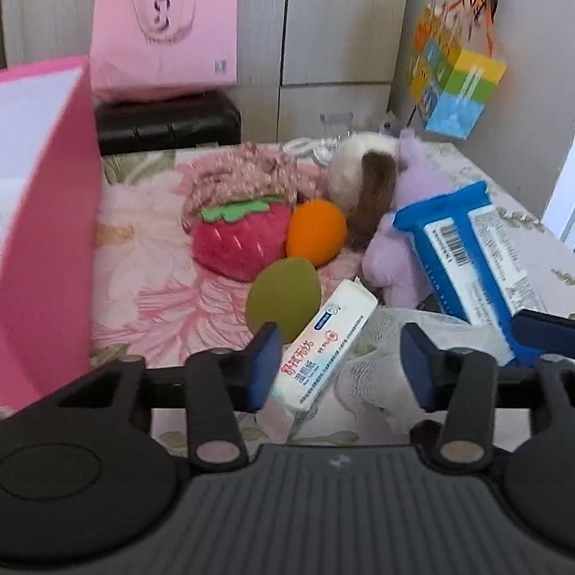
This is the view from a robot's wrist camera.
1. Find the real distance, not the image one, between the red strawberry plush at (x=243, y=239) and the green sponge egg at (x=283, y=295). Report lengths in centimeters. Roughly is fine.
~6 cm
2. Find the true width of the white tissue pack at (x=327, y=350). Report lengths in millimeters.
~22 mm
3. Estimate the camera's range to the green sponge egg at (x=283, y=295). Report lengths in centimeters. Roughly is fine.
~21 cm
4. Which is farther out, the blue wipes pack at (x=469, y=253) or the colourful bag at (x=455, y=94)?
The colourful bag
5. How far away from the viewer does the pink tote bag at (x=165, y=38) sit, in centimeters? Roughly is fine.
~72 cm
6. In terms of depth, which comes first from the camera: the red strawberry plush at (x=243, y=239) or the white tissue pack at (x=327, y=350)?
The white tissue pack
